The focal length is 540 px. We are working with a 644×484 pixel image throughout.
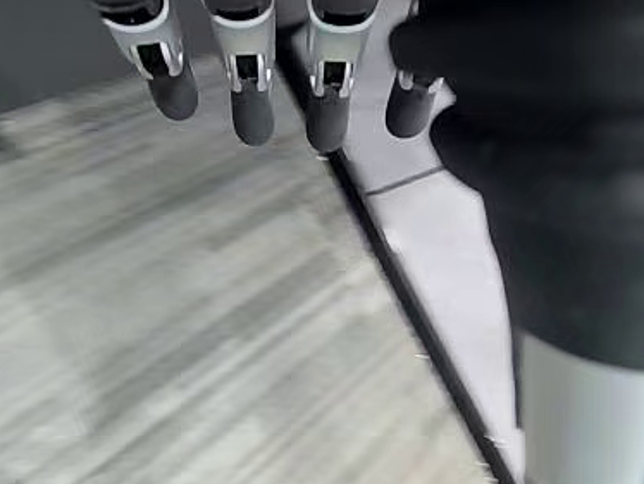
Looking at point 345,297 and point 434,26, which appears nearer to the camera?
point 434,26

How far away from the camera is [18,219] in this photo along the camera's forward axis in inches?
22.11

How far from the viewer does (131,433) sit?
1.992 ft

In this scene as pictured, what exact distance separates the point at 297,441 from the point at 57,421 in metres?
0.312

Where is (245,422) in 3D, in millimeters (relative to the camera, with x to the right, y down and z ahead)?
(-99, 231, 701)

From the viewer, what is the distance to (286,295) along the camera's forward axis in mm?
769

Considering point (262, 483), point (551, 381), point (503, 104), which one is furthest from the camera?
point (262, 483)

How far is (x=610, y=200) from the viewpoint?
63 mm

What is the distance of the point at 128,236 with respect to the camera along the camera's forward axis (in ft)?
2.103

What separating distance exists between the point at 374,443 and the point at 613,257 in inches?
32.23

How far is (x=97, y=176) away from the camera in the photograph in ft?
2.058

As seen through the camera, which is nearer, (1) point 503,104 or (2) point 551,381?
(1) point 503,104

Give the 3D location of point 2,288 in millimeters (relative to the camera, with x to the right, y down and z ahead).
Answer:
(-325, 47, 545)

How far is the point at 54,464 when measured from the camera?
0.556 meters

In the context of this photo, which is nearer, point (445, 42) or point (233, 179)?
point (445, 42)

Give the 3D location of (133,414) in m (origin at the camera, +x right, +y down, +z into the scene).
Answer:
(-0.212, 0.193, 0.610)

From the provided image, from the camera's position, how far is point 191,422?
65.8 centimetres

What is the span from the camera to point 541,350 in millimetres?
84

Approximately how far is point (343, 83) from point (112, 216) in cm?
53.7

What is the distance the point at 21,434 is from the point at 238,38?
1.771 ft

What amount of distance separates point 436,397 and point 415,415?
52 millimetres

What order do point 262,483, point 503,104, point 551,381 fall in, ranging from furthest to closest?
point 262,483 → point 551,381 → point 503,104

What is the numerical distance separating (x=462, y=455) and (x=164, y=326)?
0.543 meters
